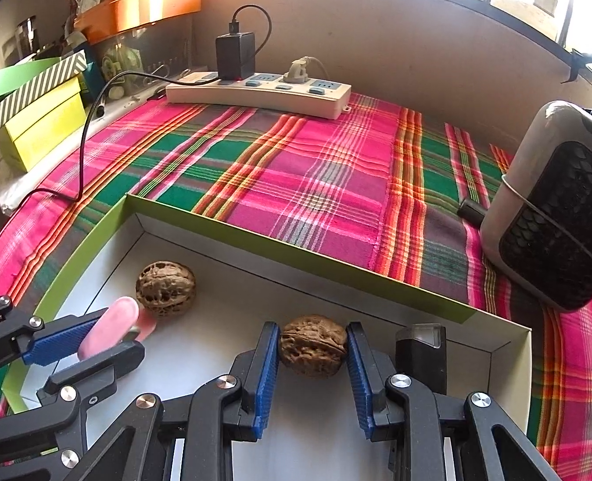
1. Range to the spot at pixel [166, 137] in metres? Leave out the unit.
0.258
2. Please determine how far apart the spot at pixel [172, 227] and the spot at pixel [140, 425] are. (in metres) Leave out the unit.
0.114
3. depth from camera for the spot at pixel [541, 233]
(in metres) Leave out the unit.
0.114
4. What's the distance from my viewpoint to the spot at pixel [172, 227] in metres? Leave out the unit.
0.146
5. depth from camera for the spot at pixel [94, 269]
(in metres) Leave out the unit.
0.129
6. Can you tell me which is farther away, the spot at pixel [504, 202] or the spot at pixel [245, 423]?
spot at pixel [504, 202]
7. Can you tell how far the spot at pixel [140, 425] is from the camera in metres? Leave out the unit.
0.052
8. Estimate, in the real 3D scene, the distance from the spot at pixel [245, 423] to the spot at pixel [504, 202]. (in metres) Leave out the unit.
0.179
